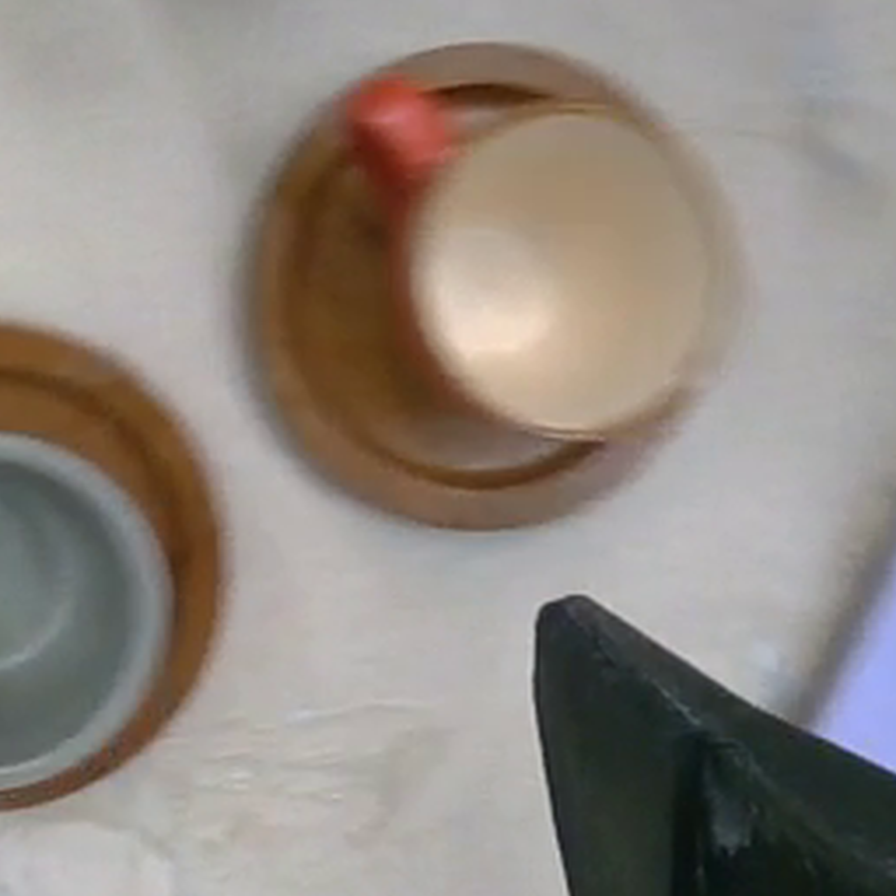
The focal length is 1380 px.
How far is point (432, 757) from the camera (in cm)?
33.1
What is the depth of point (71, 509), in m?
0.28
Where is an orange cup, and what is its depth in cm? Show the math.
Position in the image: (558, 232)
Endpoints: (509, 424), (554, 102)
Span in pixels = √((554 - 509)² + (424 - 102)²) = 325 px
Actual span ≈ 6.2 cm
Depth = focal length × actual span / span in pixels = 1380 × 6.2 / 325 = 26.3 cm
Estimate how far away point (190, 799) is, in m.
0.32
